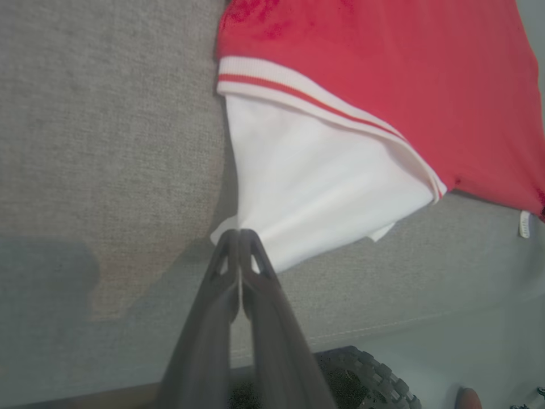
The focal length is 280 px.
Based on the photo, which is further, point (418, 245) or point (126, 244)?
point (418, 245)

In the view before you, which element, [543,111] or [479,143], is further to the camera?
[543,111]

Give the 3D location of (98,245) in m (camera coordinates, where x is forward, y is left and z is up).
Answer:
(0.097, 0.065, -0.015)

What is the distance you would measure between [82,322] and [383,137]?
0.168 metres

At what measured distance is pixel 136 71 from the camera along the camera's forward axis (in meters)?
0.106

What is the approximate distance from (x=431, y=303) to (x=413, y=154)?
0.132m

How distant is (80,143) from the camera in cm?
9.5

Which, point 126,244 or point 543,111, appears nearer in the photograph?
point 126,244

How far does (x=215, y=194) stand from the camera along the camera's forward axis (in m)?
0.123

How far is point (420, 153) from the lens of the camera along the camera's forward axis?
19.5cm

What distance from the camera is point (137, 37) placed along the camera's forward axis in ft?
0.348

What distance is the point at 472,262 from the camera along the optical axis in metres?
0.258

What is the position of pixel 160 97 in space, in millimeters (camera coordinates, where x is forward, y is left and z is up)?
(111, 45, 43)

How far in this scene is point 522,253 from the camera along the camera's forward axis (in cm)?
31.9

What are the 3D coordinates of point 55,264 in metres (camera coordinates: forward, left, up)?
(0.090, 0.077, -0.021)

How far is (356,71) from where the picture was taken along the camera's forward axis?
16.3cm

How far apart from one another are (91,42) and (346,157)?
123mm

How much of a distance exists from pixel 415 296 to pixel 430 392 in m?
0.735

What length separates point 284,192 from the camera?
0.130 metres

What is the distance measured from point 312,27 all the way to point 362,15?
0.139ft

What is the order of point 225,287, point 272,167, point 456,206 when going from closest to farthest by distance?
point 225,287 < point 272,167 < point 456,206

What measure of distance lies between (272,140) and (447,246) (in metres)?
0.184

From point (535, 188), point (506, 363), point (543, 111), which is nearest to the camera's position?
point (535, 188)
